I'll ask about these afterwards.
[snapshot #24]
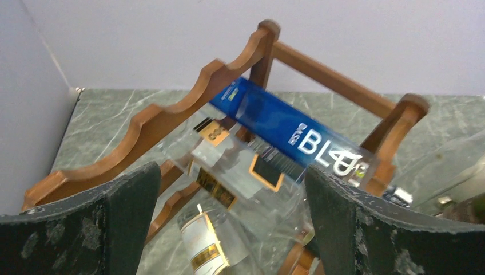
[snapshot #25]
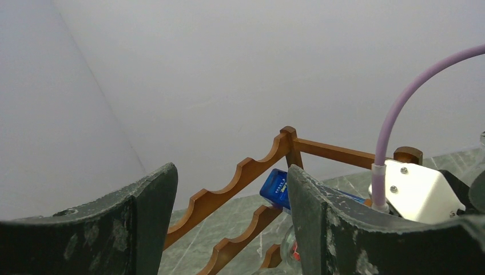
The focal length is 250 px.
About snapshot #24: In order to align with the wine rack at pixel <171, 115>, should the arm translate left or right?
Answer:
Left.
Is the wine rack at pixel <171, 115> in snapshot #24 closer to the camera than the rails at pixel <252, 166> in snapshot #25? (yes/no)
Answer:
Yes.
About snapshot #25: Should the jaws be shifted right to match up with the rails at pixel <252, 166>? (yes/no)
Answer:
Yes.
